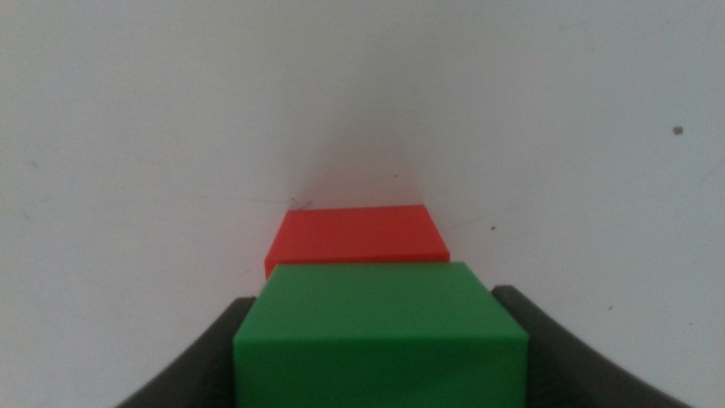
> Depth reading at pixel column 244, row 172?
About 169 mm
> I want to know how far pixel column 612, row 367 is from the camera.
About 83 mm
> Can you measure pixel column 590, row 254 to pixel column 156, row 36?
About 159 mm
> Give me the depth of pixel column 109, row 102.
About 164 mm
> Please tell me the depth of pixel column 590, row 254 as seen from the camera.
About 177 mm
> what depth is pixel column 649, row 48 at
About 163 mm
